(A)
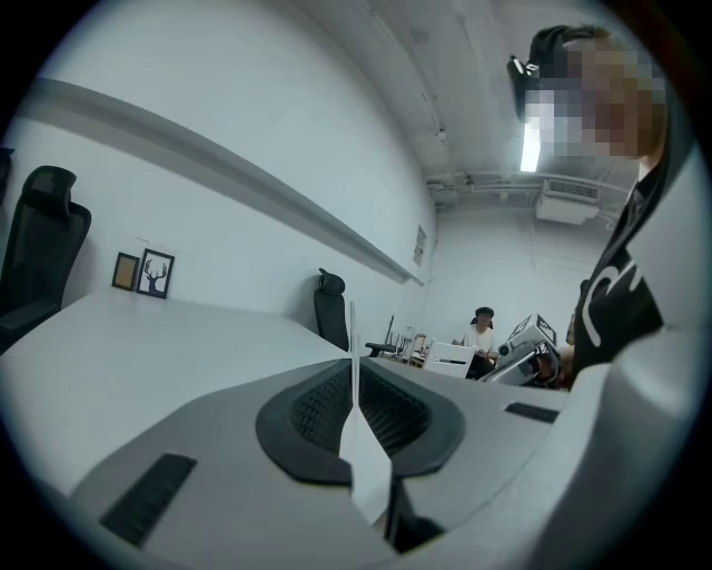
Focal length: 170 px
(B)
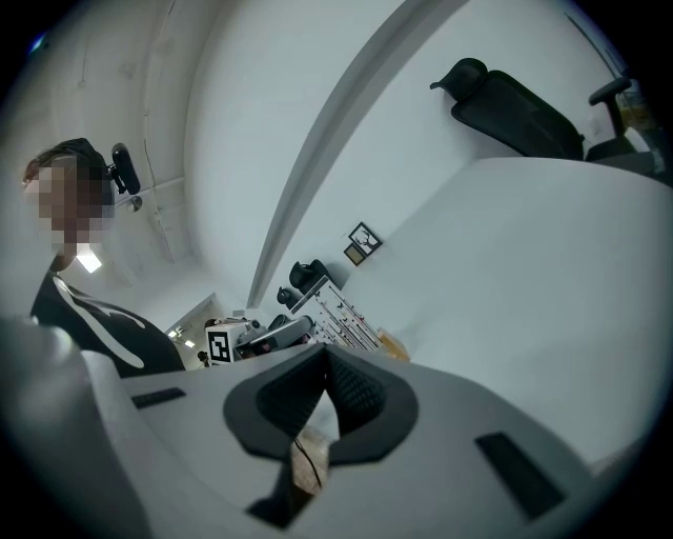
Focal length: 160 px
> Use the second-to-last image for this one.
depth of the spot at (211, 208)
64 cm.
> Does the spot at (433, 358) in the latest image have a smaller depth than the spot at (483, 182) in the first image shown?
Yes.
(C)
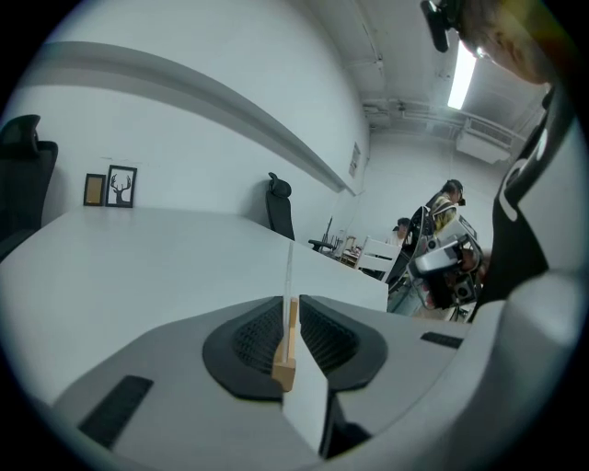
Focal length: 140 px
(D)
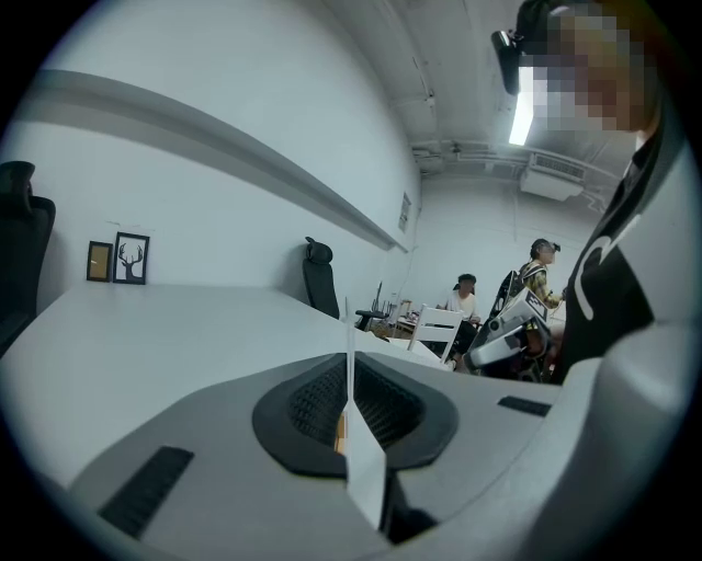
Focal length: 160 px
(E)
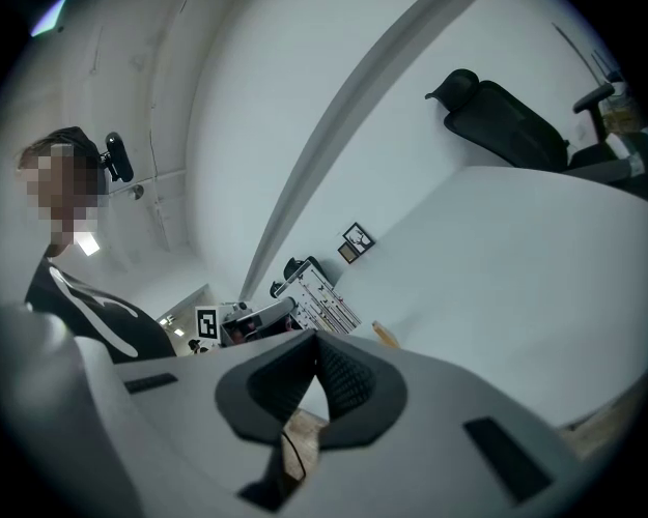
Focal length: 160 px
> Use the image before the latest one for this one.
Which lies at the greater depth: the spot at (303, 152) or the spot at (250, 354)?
The spot at (303, 152).
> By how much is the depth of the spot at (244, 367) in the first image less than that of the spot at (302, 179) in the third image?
107 cm.
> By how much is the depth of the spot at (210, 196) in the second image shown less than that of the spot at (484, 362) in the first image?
22 cm.
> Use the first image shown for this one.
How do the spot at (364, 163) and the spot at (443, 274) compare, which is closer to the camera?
The spot at (364, 163).
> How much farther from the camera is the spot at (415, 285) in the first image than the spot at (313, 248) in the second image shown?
129 cm.
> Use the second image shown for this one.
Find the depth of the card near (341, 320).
25 cm.
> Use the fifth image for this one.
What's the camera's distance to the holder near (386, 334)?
24 cm.
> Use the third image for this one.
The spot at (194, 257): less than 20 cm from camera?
No.
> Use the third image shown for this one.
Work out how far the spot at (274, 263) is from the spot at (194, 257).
22 cm.
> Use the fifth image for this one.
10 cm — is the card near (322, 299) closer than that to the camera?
No.
